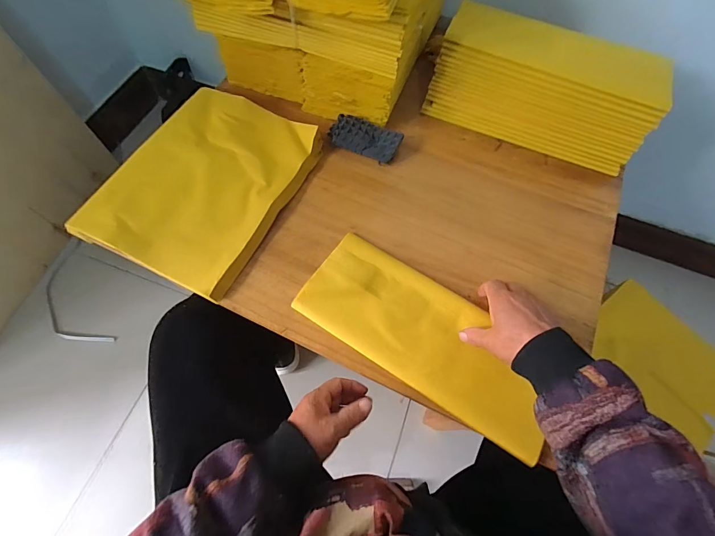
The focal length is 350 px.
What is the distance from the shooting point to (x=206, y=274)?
1.442 feet

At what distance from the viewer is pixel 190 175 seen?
1.622 feet

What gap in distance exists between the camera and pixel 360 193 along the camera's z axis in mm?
520

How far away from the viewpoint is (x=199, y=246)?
455 millimetres

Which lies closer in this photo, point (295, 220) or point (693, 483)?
point (693, 483)

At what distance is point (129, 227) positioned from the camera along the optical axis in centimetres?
45.5

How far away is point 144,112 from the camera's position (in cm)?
118.2

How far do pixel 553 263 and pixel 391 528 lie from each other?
1.230 ft

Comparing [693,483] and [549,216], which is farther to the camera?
[549,216]

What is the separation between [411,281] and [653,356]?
64.5cm

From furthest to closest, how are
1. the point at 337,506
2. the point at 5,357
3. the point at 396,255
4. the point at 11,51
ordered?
the point at 5,357 > the point at 11,51 > the point at 396,255 > the point at 337,506

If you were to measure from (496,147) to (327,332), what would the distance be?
15.79 inches

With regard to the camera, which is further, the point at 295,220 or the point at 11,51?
the point at 11,51

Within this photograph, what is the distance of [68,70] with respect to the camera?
89.2 cm

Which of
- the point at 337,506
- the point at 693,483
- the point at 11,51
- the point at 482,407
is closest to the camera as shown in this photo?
the point at 693,483

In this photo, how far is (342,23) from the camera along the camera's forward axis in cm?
45.8

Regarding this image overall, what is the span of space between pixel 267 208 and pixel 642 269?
1.133m

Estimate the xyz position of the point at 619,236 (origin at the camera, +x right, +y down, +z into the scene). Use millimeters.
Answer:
(882, -107, 1188)

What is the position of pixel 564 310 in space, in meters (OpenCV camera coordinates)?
(0.262, 0.054, 0.447)

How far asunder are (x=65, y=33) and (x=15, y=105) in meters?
0.224

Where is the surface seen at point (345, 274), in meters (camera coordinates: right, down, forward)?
(-0.015, 0.008, 0.446)

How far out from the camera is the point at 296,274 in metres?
0.460

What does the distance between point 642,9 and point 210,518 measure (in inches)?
60.93
